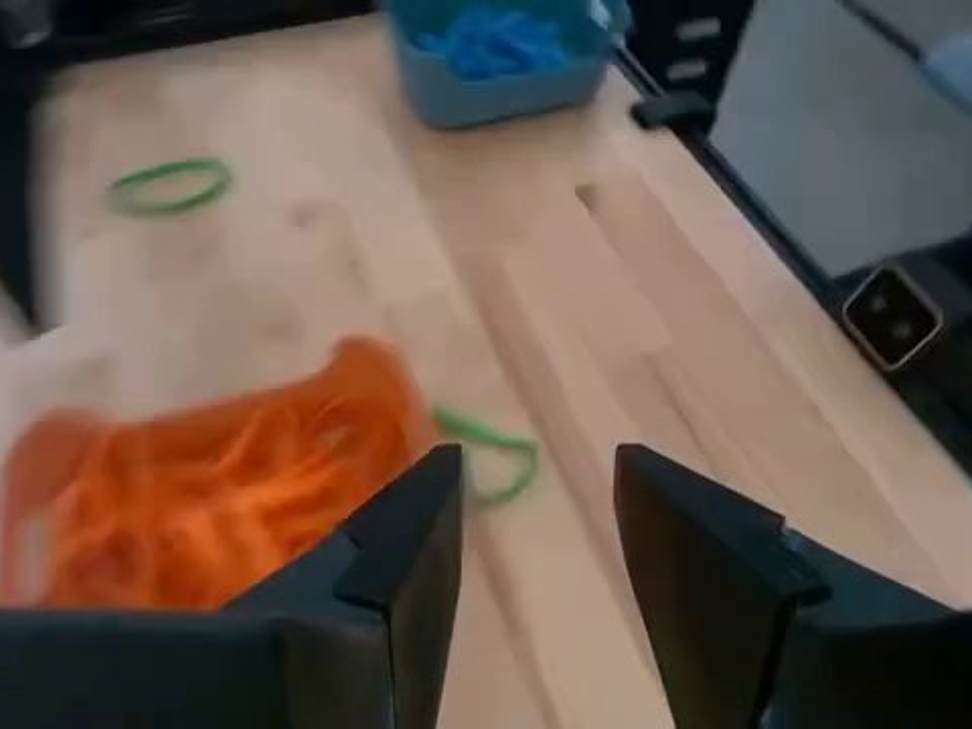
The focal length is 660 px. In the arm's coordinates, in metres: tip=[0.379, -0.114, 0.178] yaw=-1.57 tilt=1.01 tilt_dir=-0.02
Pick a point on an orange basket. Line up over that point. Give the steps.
Orange basket: at (165, 507)
Spot straight below the gripper: (495, 707)
Gap right in the image ≈ -0.132 m
Gap up in the image ≈ 0.063 m
Image right, in the arm's axes = (cos(yaw), sin(yaw)) = (cos(-1.57), sin(-1.57)) = (0.001, -1.000)
Image up, in the arm's axes = (-sin(yaw), cos(yaw)) = (1.000, 0.001)
Move = gap right × image right + gap up × image up = -0.132 × (0.001, -1.000) + 0.063 × (1.000, 0.001) = (0.063, 0.132) m
Goal = tip + move = (0.379, -0.114) + (0.063, 0.132) = (0.442, 0.018) m
Length of the move = √(0.063² + 0.132²) = 0.146 m
Lined up before the move (within 0.02 m)? 0.146 ≥ 0.02, so no
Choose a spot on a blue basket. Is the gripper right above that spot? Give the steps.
Blue basket: at (452, 102)
Spot straight below the gripper: (495, 707)
Gap right in the image ≈ -0.027 m
Gap up in the image ≈ 0.345 m
Image right, in the arm's axes = (cos(yaw), sin(yaw)) = (cos(-1.57), sin(-1.57)) = (0.001, -1.000)
Image up, in the arm's axes = (-sin(yaw), cos(yaw)) = (1.000, 0.001)
Move = gap right × image right + gap up × image up = -0.027 × (0.001, -1.000) + 0.345 × (1.000, 0.001) = (0.345, 0.027) m
Goal = tip + move = (0.379, -0.114) + (0.345, 0.027) = (0.724, -0.087) m
Length of the move = √(0.345² + 0.027²) = 0.346 m
Lined up (within 0.02 m)? 0.346 ≥ 0.02, so no
